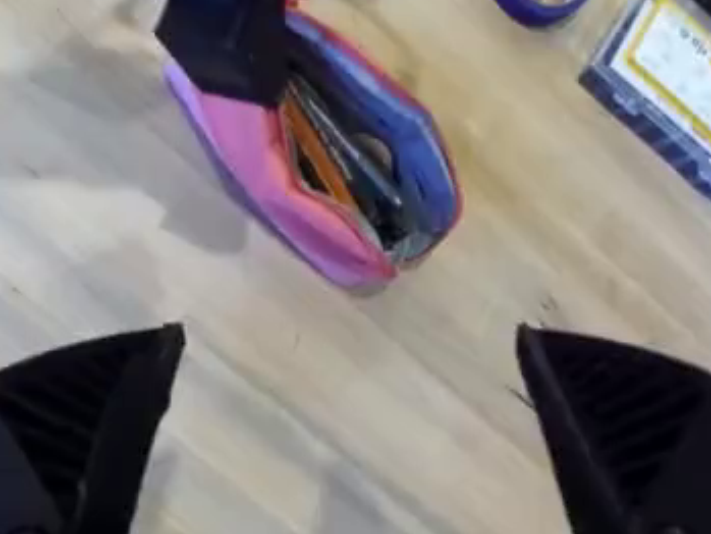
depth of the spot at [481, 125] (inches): 24
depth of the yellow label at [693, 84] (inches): 26
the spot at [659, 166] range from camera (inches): 26
